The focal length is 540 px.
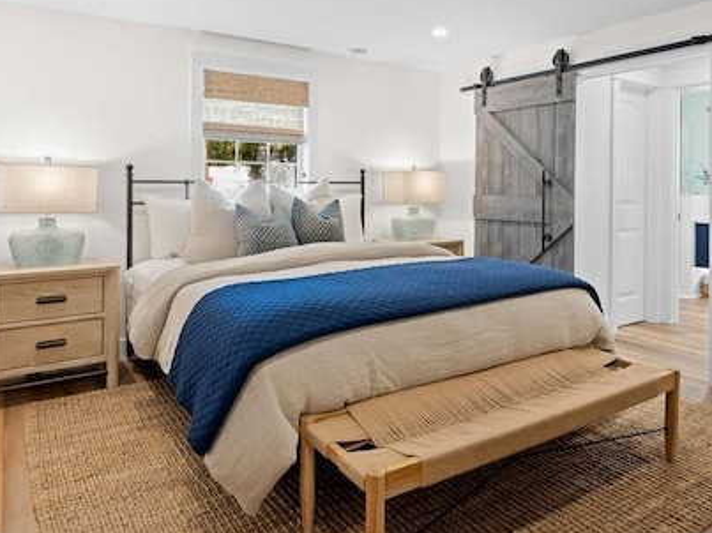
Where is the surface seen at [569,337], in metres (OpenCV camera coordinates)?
(0.94, 0.31, 2.52)

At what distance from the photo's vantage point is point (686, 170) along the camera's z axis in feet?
22.0

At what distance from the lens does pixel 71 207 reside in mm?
3043

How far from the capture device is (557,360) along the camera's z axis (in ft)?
7.77

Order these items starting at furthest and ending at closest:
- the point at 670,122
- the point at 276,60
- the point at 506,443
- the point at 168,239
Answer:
the point at 670,122 > the point at 276,60 > the point at 168,239 > the point at 506,443

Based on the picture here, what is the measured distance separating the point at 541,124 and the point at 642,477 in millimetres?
2937

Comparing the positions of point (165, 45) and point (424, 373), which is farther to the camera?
point (165, 45)

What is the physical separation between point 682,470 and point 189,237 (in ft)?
8.61

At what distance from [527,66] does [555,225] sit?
133 cm

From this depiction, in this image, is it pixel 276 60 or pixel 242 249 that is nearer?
pixel 242 249

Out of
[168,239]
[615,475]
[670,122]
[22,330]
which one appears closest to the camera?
[615,475]

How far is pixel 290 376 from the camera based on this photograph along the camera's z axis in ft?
5.83

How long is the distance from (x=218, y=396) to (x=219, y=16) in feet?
8.79

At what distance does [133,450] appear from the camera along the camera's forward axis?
2.38 meters

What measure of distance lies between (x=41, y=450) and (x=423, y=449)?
1.74m

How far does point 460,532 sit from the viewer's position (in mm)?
1896

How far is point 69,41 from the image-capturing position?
3.29 meters

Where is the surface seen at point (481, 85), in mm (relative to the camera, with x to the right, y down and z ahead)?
(1094, -1605, 4810)

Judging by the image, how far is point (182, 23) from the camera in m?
3.55

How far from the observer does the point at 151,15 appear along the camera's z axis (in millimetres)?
3372

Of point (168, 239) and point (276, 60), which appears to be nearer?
point (168, 239)

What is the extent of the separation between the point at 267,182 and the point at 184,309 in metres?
2.01

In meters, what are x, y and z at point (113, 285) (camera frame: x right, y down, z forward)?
(-1.37, 0.10, 2.98)
